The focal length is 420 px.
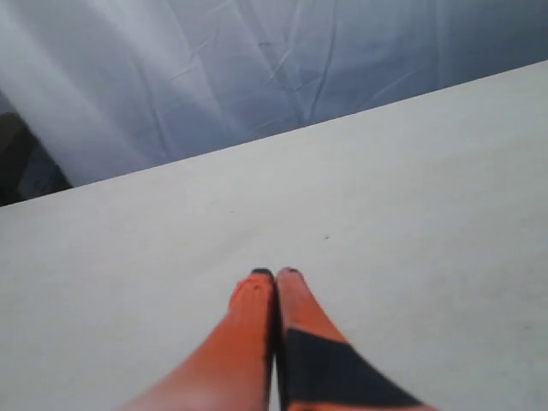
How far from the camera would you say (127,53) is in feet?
2.272

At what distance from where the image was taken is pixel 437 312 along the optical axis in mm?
383

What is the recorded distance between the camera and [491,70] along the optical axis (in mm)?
825

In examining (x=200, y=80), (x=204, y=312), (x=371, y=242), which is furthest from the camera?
(x=200, y=80)

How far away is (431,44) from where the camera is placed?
778mm

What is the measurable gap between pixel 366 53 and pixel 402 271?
18.82 inches

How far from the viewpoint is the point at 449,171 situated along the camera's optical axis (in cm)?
52.4

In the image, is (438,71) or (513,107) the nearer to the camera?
(513,107)

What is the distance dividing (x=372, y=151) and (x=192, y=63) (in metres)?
0.349

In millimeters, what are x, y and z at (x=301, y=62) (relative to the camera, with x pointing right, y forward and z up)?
(51, 759, 224)

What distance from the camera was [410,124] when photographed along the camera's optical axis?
2.025 feet

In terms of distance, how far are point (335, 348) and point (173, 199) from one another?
531 millimetres

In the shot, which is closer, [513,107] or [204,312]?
[204,312]

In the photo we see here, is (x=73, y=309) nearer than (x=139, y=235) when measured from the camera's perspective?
Yes

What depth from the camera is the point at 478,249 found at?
1.400 feet

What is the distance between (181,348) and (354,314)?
0.546ft

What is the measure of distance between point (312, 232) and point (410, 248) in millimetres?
109

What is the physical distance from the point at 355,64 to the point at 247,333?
758 millimetres

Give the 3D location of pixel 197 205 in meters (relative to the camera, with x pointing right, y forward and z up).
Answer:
(-0.102, 0.568, -0.026)

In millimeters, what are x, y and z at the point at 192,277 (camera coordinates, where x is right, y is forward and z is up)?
(-90, 471, -102)

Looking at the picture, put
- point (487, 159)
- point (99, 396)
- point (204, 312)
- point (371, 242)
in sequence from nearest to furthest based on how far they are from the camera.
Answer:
point (99, 396) → point (204, 312) → point (371, 242) → point (487, 159)

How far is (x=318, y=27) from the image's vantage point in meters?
0.726

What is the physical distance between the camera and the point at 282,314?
93 mm
